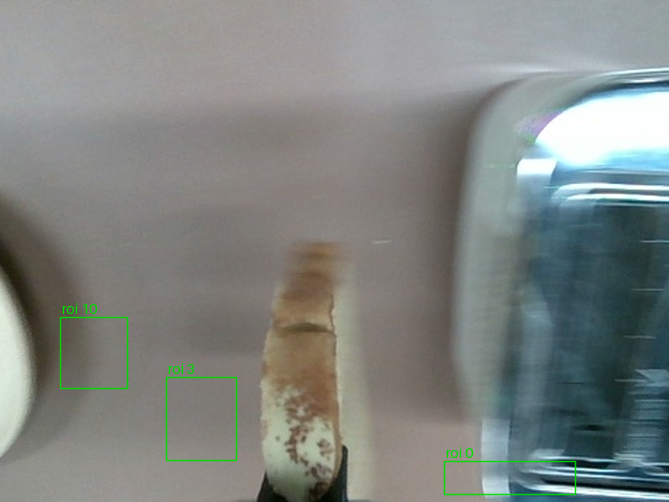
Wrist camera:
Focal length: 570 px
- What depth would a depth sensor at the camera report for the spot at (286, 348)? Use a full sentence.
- The range from the camera to the spot at (286, 348) is 14.4 cm.
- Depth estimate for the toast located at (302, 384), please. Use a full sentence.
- The toast located at (302, 384) has a depth from the camera of 13.5 cm.
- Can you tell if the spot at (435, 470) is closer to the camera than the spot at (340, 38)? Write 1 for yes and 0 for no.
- 0
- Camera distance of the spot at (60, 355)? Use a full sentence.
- The z-distance from the camera to the spot at (60, 355) is 51.1 cm.
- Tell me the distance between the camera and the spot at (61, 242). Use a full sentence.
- The distance from the camera to the spot at (61, 242) is 47.9 cm.
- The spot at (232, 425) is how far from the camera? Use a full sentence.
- In camera coordinates, the spot at (232, 425) has a depth of 51.3 cm.
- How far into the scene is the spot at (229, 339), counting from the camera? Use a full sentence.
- The distance from the camera to the spot at (229, 339) comes out to 48.8 cm.
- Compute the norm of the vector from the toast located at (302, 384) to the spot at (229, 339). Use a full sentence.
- In the real scene, the toast located at (302, 384) and the spot at (229, 339) are separated by 36.6 cm, point to point.
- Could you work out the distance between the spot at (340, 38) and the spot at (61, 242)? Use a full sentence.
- Going straight from the spot at (340, 38) to the spot at (61, 242) covers 28.4 cm.
